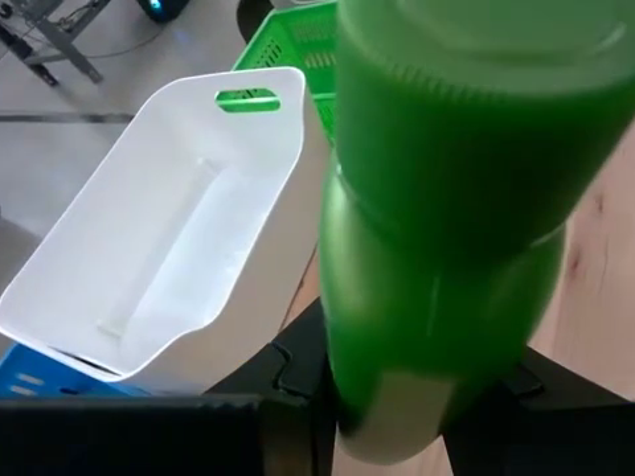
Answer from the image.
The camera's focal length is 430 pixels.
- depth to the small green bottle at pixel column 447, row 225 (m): 0.04
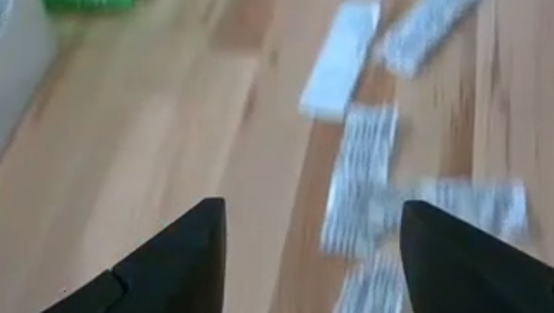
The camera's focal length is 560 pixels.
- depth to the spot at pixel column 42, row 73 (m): 0.38
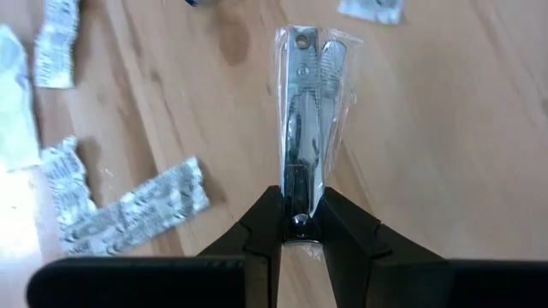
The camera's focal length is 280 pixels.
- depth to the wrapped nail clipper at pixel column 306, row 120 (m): 0.10
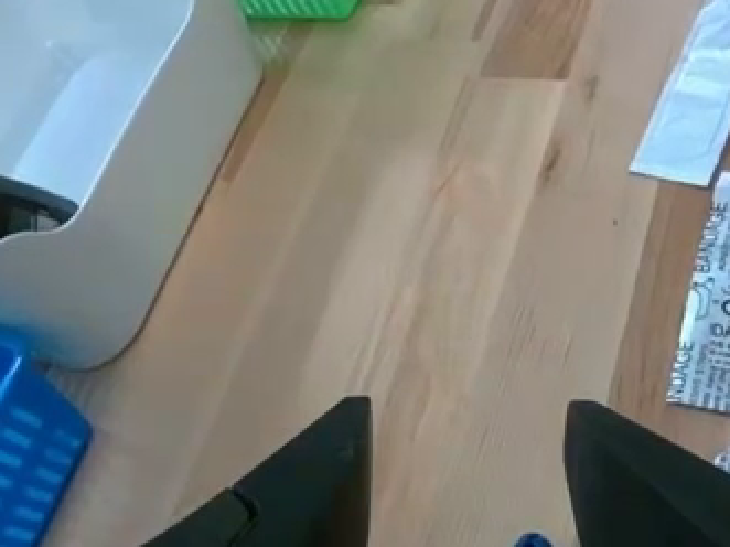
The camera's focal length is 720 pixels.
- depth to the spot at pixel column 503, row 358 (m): 0.24
